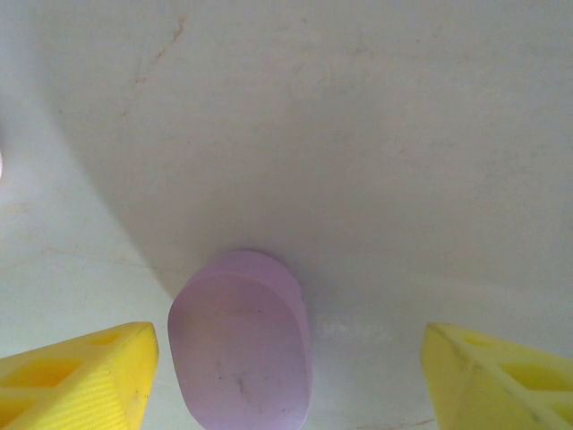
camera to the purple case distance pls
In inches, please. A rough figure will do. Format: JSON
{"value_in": 4}
